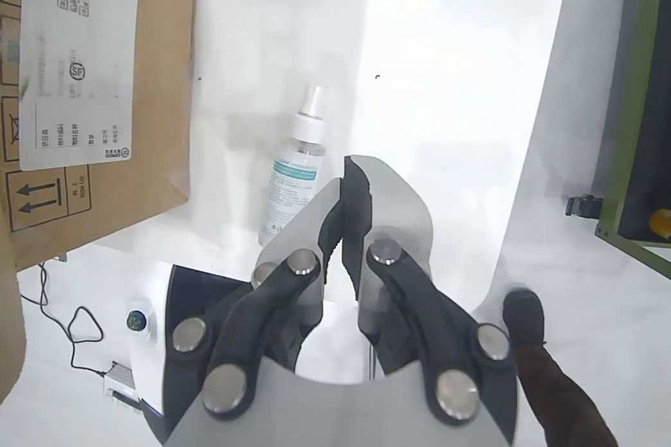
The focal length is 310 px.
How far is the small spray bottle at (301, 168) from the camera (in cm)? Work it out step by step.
Physical size ~ 3.5 cm
Edge pixels: (275, 161), (318, 173)
Size in the image = sqrt((318 - 275)**2 + (173 - 161)**2) = 45 px
Distance = focal length * physical size / size in the image = 310 * 3.5 / 45 = 24.1 cm
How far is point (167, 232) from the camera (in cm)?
31.1
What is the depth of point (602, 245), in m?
0.836
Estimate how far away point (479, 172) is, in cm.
24.9
